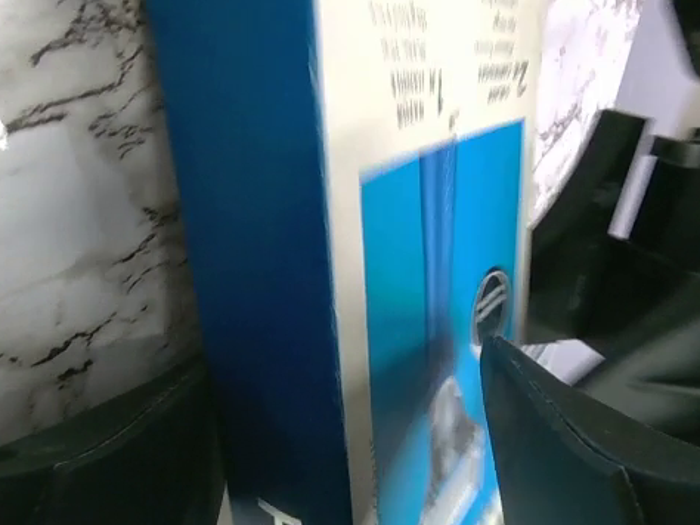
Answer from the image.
<question>If I'm looking through this camera, how far away is the spot at pixel (489, 293)? (Unit: cm) Answer in a sentence.</question>
<answer>The camera depth at the spot at pixel (489, 293) is 16 centimetres.</answer>
<question>does the spot at pixel (248, 77) exceed 6 centimetres in distance from the camera
Reply YES or NO.</question>
<answer>YES</answer>
<question>Is it the case that the spot at pixel (613, 101) lies farther from the camera than the spot at pixel (278, 142)? Reply YES or NO.</question>
<answer>YES</answer>
<question>What depth would a depth sensor at the camera report for the spot at pixel (254, 417)? (Unit: cm) Answer in a sentence.</question>
<answer>The image puts the spot at pixel (254, 417) at a depth of 12 centimetres.</answer>
<question>Could you estimate how far the spot at pixel (163, 73) is from the camera? (Unit: cm) Answer in a sentence.</question>
<answer>The camera is separated from the spot at pixel (163, 73) by 10 centimetres.</answer>
